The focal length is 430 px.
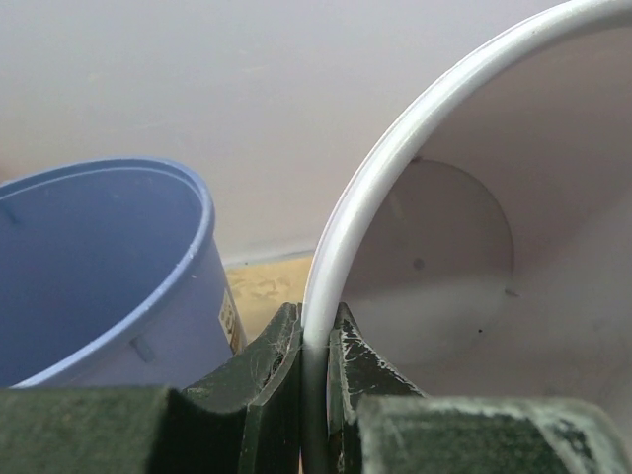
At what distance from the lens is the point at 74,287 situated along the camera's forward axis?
0.420 meters

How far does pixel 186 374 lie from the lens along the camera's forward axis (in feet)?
0.899

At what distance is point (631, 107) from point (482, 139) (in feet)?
0.185

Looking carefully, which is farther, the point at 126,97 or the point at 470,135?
the point at 126,97

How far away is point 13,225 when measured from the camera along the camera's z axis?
0.374 metres

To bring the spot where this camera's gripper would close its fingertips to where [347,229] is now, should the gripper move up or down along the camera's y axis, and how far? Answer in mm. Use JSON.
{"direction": "up", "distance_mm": 27}

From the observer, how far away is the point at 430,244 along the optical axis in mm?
195

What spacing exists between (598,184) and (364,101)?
388 millimetres

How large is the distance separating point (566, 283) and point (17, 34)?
22.44 inches

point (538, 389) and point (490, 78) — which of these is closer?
point (490, 78)

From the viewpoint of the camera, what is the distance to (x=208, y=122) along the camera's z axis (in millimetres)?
541

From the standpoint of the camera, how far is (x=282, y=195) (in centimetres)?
61.0

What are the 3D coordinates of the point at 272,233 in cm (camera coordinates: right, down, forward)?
(-6.6, -0.5, 65.0)

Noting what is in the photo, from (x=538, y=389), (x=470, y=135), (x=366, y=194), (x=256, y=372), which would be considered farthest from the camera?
(x=538, y=389)

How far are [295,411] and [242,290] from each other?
1.780 ft

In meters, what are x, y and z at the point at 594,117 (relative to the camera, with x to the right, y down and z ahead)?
(0.111, -0.048, 0.163)

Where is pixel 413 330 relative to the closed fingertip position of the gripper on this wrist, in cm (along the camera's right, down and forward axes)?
(4.4, 1.8, 4.9)

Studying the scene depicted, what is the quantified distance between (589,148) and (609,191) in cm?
2.4

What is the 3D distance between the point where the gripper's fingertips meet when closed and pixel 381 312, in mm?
51

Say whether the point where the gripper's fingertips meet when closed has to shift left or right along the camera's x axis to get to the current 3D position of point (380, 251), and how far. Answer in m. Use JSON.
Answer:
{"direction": "right", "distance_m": 0.027}

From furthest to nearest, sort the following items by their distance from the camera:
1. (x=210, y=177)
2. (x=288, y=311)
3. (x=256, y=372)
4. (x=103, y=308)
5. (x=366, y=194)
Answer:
(x=210, y=177), (x=103, y=308), (x=288, y=311), (x=366, y=194), (x=256, y=372)

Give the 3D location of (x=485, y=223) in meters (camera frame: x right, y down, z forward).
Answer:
(0.082, -0.006, 0.200)

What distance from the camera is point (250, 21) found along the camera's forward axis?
1.552 ft

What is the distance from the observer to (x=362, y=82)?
1.701ft

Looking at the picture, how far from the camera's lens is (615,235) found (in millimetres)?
185

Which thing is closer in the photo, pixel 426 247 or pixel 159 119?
pixel 426 247

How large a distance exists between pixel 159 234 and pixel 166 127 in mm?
201
